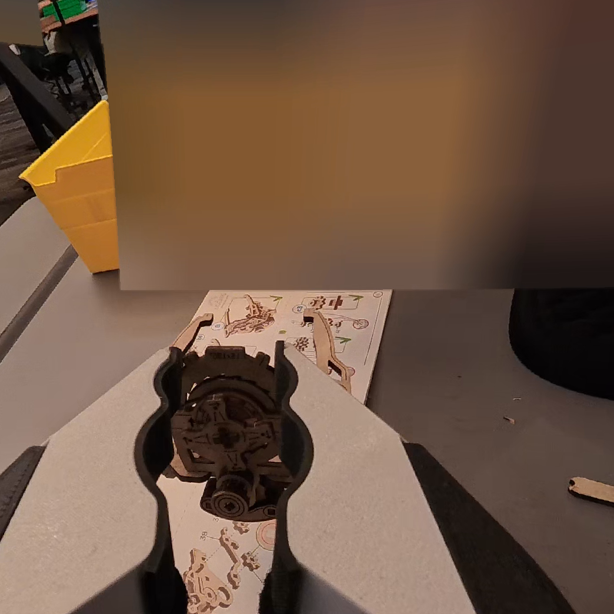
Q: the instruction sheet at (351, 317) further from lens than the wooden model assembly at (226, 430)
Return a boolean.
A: true
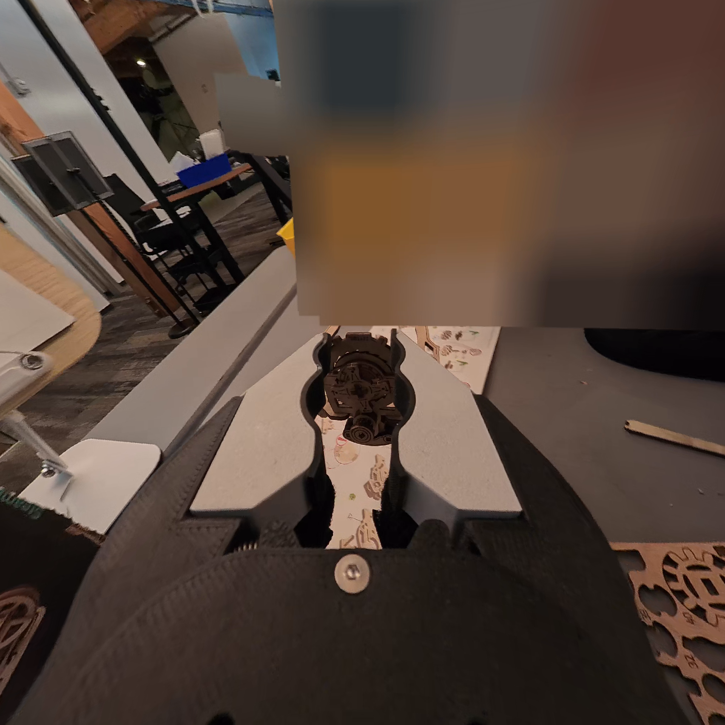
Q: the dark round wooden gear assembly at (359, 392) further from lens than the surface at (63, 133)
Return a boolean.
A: false
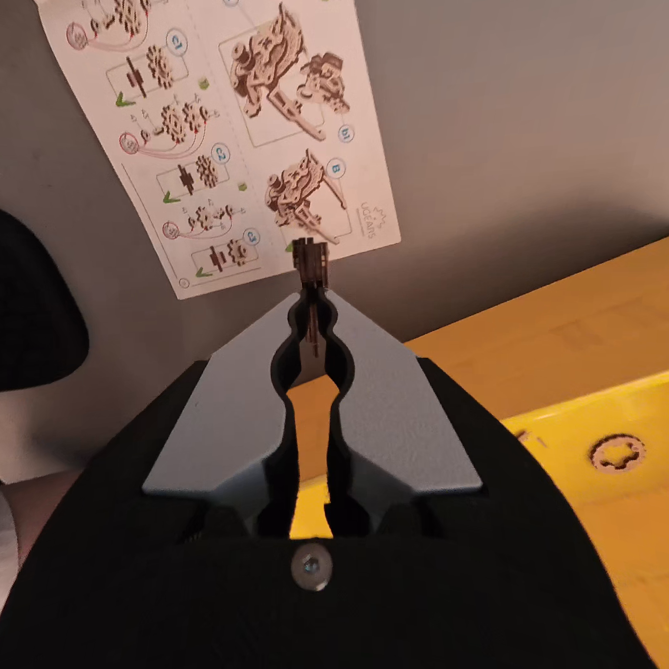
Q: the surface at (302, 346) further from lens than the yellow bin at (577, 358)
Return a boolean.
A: true
